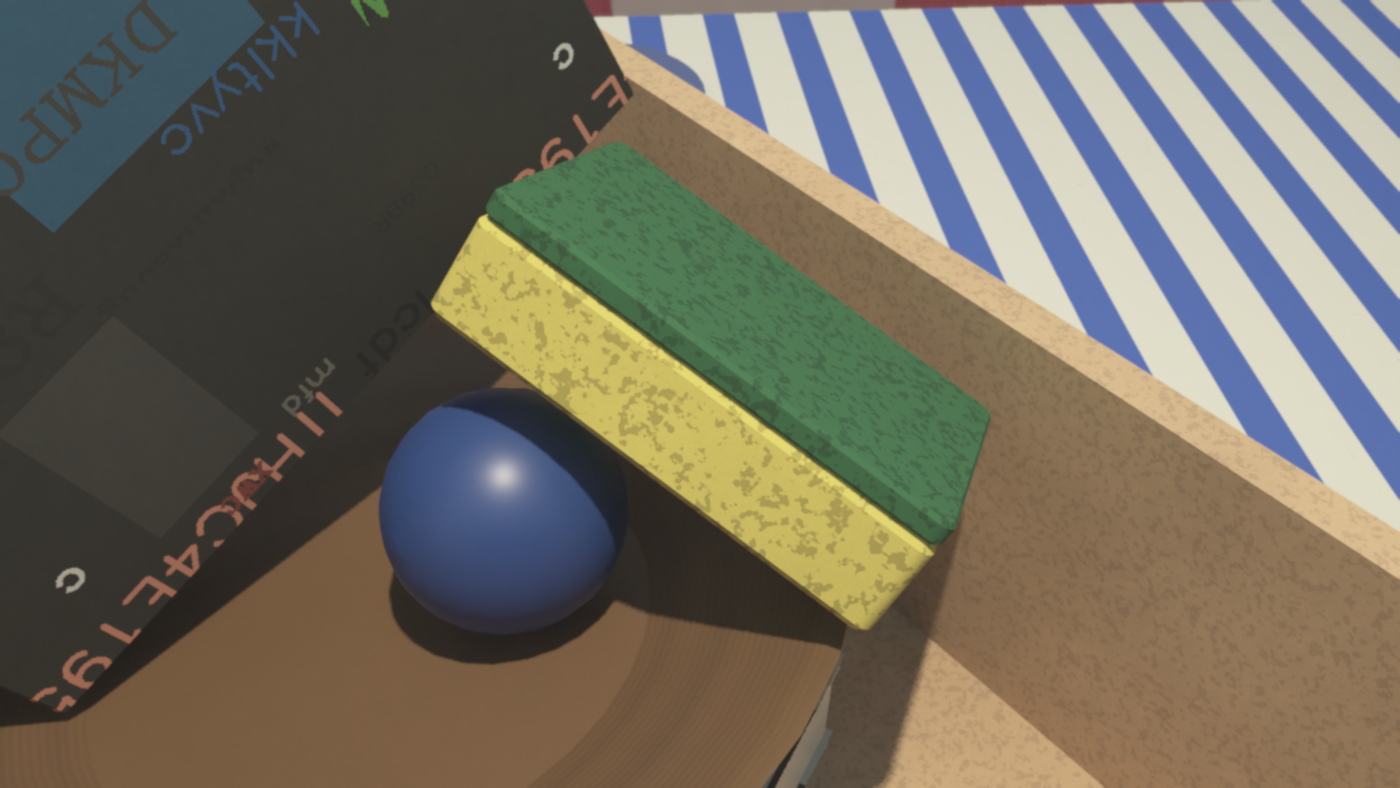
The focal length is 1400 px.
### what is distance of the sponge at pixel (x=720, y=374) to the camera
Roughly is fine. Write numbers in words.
two hundred sixty-seven millimetres

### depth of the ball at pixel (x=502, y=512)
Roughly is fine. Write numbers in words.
two hundred ninety-one millimetres

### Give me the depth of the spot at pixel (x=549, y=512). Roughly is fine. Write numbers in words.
two hundred ninety-four millimetres

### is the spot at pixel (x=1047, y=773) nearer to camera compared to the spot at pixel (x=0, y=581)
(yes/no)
no

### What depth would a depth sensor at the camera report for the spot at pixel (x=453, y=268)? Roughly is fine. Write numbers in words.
two hundred seventy-eight millimetres

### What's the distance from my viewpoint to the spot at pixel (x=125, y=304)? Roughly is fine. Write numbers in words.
two hundred seventy-nine millimetres

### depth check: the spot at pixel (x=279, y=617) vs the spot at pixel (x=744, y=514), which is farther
the spot at pixel (x=279, y=617)

